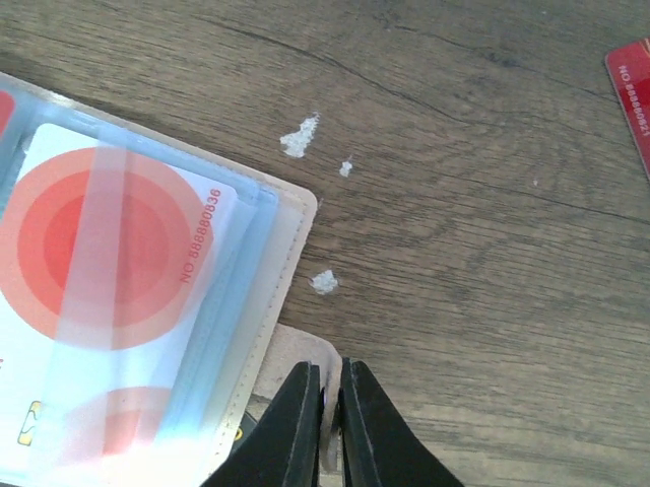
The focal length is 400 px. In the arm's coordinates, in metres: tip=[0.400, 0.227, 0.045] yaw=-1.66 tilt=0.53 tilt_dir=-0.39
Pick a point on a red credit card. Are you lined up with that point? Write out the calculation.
Red credit card: pixel (628, 63)
Where the gripper would land: (314, 360)
Gap right in the image ≈ 0.115 m
Gap up in the image ≈ 0.104 m
Image right, in the arm's axes = (cos(yaw), sin(yaw)) = (cos(-1.66), sin(-1.66)) = (-0.089, -0.996)
Image up, in the arm's axes = (-sin(yaw), cos(yaw)) = (0.996, -0.089)
Move = gap right * image right + gap up * image up = 0.115 * (-0.089, -0.996) + 0.104 * (0.996, -0.089) = (0.093, -0.124) m
Goal = tip + move = (0.400, 0.227) + (0.093, -0.124) = (0.493, 0.103) m
Length of the move = sqrt(0.093^2 + (-0.124)^2) = 0.155 m
Lined up (within 0.02 m)? 0.155 >= 0.02, so no
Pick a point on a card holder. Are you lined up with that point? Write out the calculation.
Card holder: pixel (166, 248)
Where the gripper would land: (314, 360)
Gap right in the image ≈ -0.042 m
Gap up in the image ≈ 0.033 m
Image right, in the arm's axes = (cos(yaw), sin(yaw)) = (cos(-1.66), sin(-1.66)) = (-0.089, -0.996)
Image up, in the arm's axes = (-sin(yaw), cos(yaw)) = (0.996, -0.089)
Move = gap right * image right + gap up * image up = -0.042 * (-0.089, -0.996) + 0.033 * (0.996, -0.089) = (0.037, 0.039) m
Goal = tip + move = (0.400, 0.227) + (0.037, 0.039) = (0.437, 0.266) m
Length of the move = sqrt(0.037^2 + 0.039^2) = 0.054 m
Lined up (within 0.02 m)? 0.054 >= 0.02, so no
